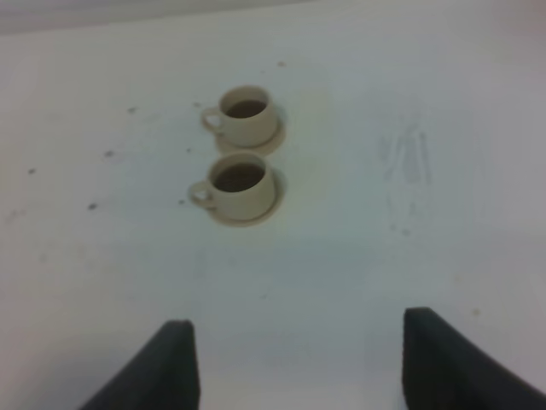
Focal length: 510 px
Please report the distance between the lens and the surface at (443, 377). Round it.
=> 9 cm
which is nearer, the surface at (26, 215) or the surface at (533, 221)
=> The surface at (533, 221)
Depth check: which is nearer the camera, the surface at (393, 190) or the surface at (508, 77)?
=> The surface at (393, 190)
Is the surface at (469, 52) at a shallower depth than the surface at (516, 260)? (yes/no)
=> No
